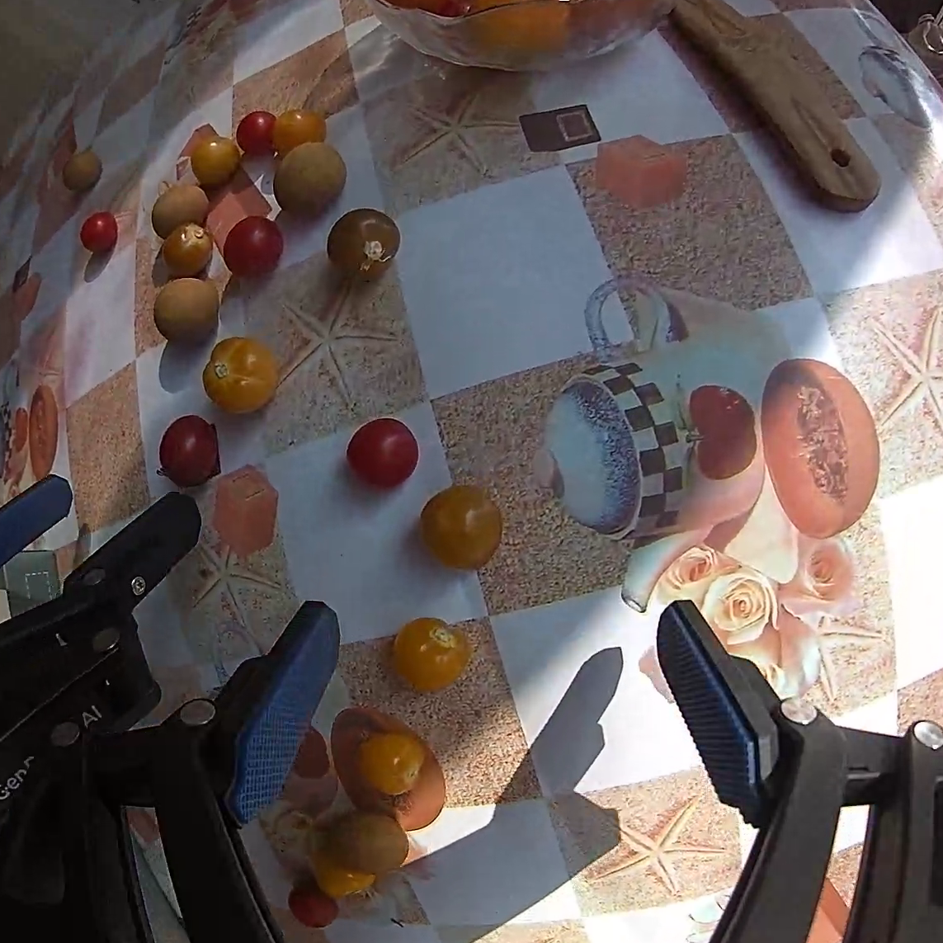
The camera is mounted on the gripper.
- The yellow tomato width in inches?
- I'd estimate 0.8 inches.
- camera to the wooden board distance pls
Use inches.
- Roughly 4.7 inches.
